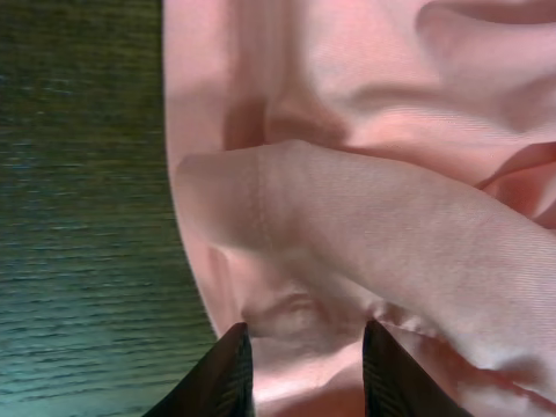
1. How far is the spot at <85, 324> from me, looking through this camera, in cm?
10.5
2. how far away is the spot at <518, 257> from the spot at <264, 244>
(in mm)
61
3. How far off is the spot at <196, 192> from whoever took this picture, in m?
0.093
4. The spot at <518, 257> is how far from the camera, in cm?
8.5
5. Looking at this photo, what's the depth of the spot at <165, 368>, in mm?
109
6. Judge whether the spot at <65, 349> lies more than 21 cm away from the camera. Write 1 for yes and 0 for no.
0
